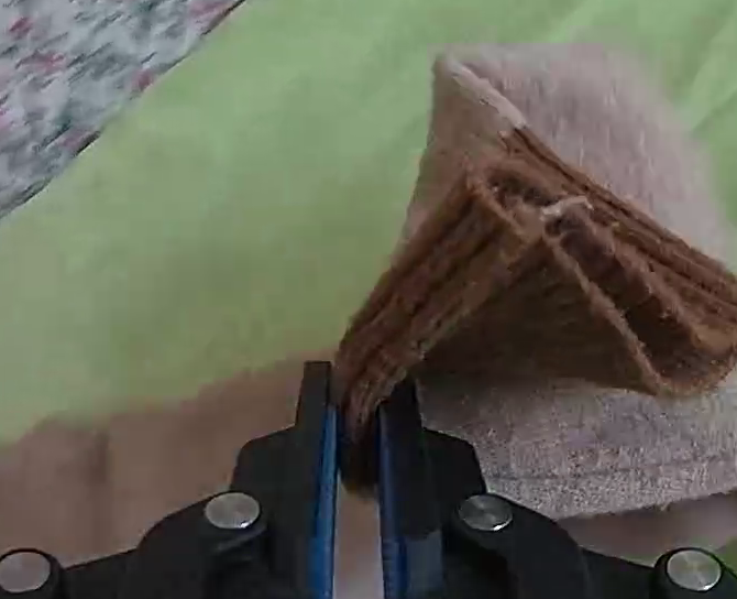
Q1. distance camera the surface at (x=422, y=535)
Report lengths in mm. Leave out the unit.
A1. 78

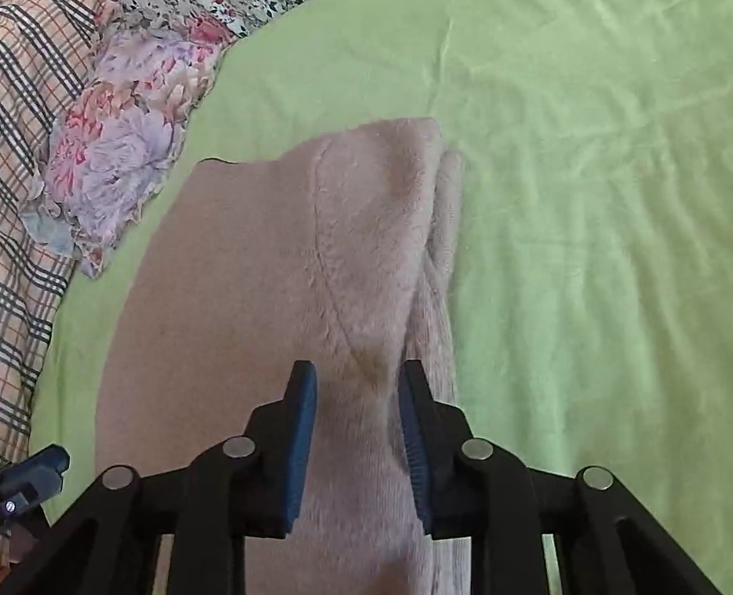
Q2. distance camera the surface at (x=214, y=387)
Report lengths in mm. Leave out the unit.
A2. 171

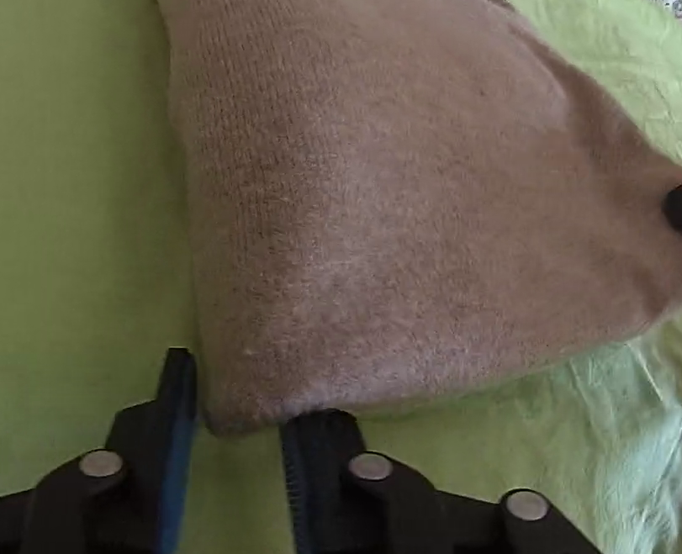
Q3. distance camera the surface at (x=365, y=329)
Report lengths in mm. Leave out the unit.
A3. 128

